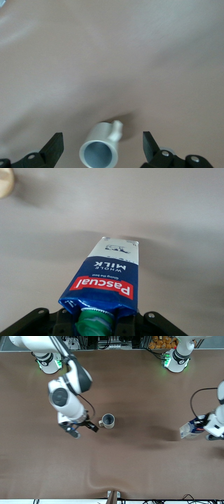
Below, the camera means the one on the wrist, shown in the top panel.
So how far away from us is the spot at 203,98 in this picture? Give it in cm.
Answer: 35.5 cm
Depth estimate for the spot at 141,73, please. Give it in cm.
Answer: 36.2 cm
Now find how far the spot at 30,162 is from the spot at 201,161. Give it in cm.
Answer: 12.1 cm
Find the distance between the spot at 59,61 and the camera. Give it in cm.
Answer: 38.2 cm
